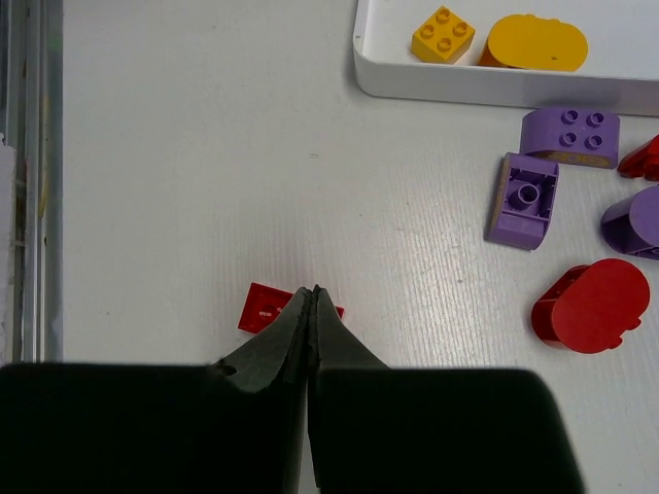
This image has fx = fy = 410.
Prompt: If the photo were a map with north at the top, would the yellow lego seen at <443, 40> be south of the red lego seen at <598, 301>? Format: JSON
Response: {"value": "no"}

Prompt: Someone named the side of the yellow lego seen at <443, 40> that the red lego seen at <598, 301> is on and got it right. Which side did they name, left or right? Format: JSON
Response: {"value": "right"}

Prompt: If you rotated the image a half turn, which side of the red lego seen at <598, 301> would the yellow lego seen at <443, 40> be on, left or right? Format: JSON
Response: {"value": "right"}

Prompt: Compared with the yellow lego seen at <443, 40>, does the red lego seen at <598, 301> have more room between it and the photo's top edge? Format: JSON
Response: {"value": "yes"}

